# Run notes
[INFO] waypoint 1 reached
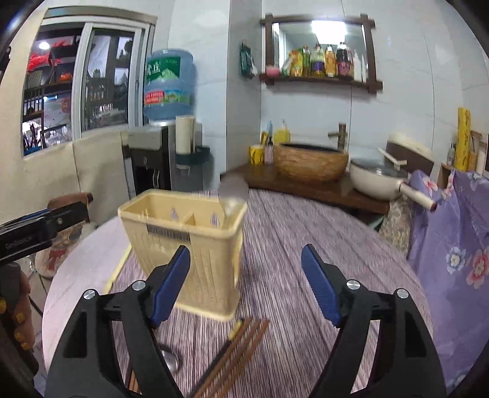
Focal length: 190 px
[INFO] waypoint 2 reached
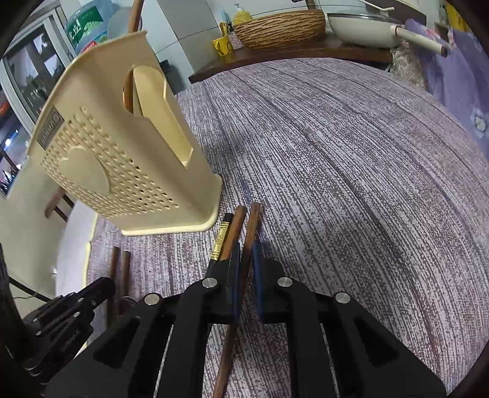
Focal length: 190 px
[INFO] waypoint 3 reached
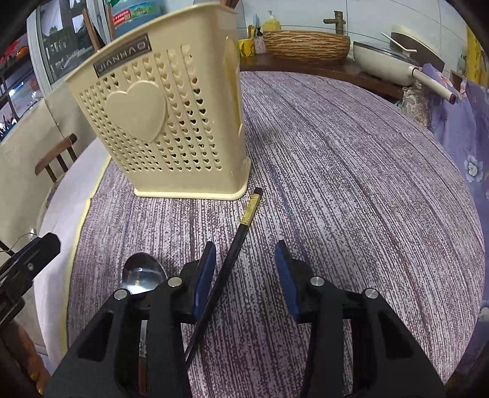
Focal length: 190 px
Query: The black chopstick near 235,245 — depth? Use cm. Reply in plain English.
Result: The black chopstick near 235,245 sits about 13.9 cm away.
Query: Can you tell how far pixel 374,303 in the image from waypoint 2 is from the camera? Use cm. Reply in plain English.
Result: Pixel 374,303 in the image from waypoint 2 sits about 8.2 cm away.
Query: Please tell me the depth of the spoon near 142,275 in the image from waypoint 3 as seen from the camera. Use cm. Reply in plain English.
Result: Depth: 11.0 cm.
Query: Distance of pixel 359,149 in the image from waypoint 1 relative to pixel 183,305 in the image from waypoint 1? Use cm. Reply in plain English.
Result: I'd say 114.6 cm.
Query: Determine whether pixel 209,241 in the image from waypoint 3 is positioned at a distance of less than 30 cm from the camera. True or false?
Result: True.
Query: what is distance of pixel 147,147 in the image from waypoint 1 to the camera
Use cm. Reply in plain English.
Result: The depth is 78.7 cm.
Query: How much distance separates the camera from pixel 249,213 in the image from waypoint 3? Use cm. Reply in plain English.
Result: About 15.4 cm.
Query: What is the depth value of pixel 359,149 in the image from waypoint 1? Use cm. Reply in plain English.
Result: I'd estimate 94.9 cm.
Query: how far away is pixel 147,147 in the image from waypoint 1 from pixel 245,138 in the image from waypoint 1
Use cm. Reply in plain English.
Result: 55.6 cm or so.
